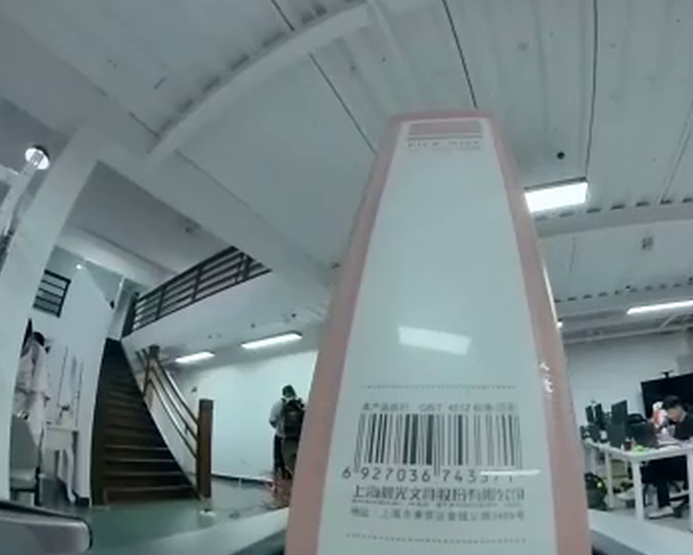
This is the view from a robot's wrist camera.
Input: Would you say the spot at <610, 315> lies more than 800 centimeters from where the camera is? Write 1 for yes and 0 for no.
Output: 0
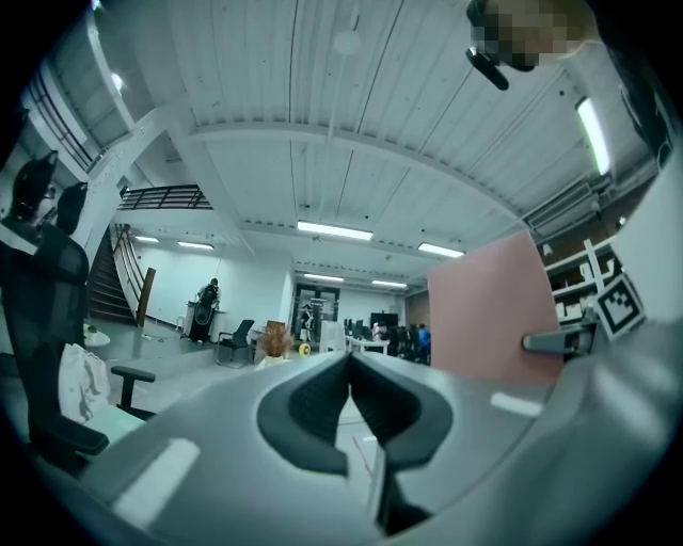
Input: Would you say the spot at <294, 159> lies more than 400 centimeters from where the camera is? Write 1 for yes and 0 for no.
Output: 0
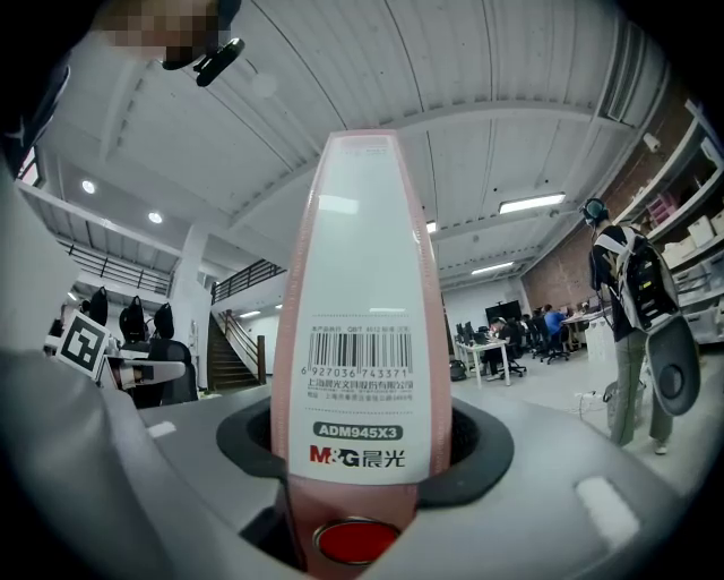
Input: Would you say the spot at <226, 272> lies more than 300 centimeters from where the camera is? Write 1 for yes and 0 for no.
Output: 1
